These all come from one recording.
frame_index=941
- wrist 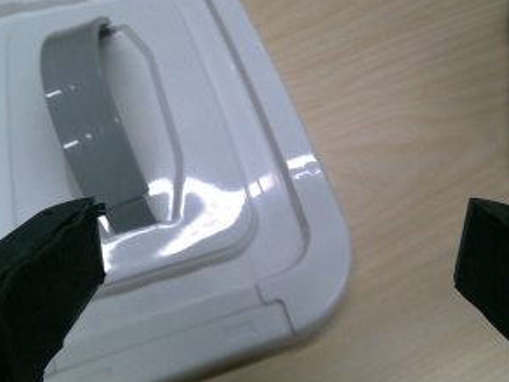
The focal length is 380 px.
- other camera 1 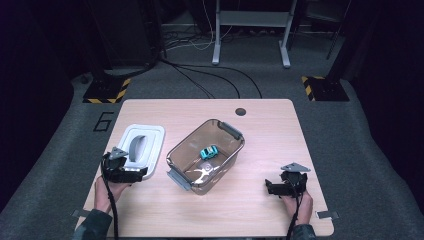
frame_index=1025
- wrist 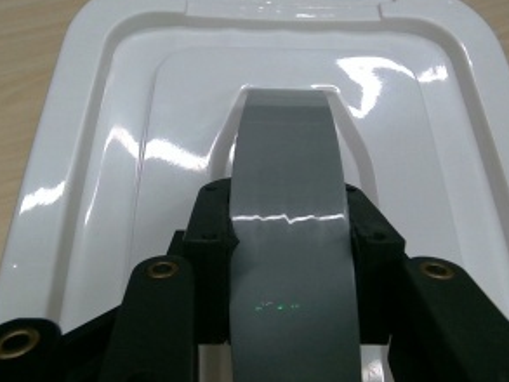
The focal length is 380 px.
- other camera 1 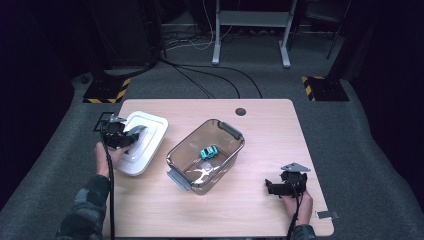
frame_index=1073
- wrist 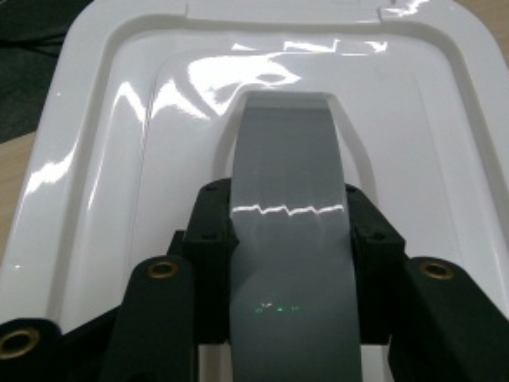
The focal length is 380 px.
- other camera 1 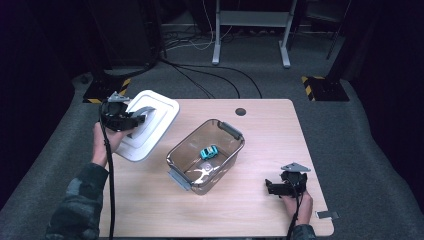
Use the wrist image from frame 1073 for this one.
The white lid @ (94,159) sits 12 centimeters from the camera.
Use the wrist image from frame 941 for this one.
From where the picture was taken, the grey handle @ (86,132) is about 14 centimeters away.
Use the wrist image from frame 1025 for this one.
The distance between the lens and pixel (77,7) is 29 centimeters.
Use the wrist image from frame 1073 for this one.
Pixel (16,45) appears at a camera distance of 144 centimeters.
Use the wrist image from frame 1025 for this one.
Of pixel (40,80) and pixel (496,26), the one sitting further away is pixel (496,26).
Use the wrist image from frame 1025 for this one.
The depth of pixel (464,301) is 6 centimeters.
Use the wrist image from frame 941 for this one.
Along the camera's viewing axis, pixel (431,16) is 25 centimeters out.
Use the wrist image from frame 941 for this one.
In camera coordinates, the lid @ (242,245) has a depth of 16 centimeters.
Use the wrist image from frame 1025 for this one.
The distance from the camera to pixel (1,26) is 28 centimeters.
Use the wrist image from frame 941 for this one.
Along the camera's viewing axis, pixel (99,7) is 22 centimeters out.
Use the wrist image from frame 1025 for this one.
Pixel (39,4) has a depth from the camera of 29 centimeters.
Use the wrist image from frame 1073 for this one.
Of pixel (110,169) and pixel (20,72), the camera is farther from pixel (20,72).
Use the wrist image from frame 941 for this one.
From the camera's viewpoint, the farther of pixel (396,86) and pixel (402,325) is pixel (396,86).
